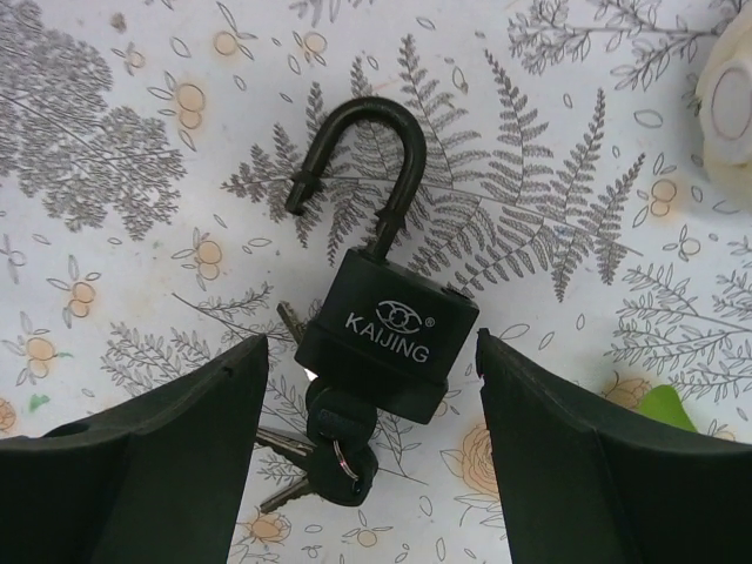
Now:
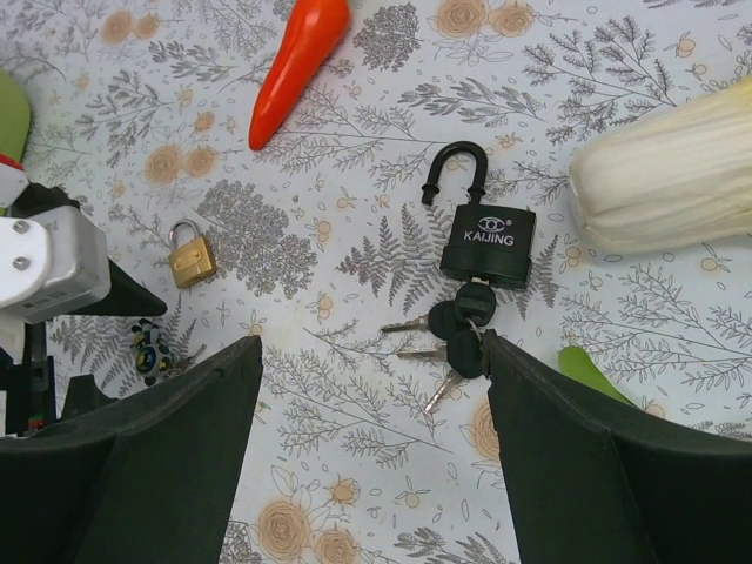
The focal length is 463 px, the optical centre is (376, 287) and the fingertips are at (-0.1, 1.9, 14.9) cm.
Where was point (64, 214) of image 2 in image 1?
out of view
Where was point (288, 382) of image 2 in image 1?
[158, 381]
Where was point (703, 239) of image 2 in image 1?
out of view
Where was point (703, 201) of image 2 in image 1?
out of view
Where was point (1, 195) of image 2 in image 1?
out of view
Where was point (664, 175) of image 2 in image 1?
out of view
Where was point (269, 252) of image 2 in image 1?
[81, 141]
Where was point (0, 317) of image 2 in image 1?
out of view
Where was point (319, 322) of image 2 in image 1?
[200, 285]
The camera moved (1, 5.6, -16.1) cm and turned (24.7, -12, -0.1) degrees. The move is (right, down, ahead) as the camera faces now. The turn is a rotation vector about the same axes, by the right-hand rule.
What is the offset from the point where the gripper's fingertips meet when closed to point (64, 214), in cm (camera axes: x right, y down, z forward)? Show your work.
Same point in image 1: out of view, so can't triangulate
Depth ~ 20.4 cm
Right of the camera ~ -14.0 cm
Down from the camera ~ -3.2 cm
Offset = (right, down, depth) - fingertips = (-14.0, -3.2, 20.4) - (-0.1, 1.9, 14.9) = (-13.9, -5.1, 5.5) cm
Between the fingers? no
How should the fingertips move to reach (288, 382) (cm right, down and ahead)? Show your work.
Same point in image 1: (158, 381)
Lens distortion: small
Without the rotation = (158, 381) rotated by (-24.7, 12, 0.1) degrees = (237, 606)
Shift in y = 606 - 382 = 224 px
Pixels from centre = 606 - 287 = 319 px
Depth = (focal length * move down - pixels from centre * move ahead) / shift = (463 * 5.6 - 319 * (-16.1)) / 224 = (2592.8 - (-5135.9)) / 224 = 7728.7 / 224 = 34.5 cm
Right of the camera = (x - centre x) * depth / focal length = (288 - 376) * 34.5 / 463 = -6.6 cm
Down from the camera = (y - centre y) * depth / focal length = (382 - 287) * 34.5 / 463 = 7.1 cm
Offset = (right, down, depth) - fingertips = (-6.6, 7.1, 34.5) - (-0.1, 1.9, 14.9) = (-6.5, 5.2, 19.6) cm
Between the fingers? no
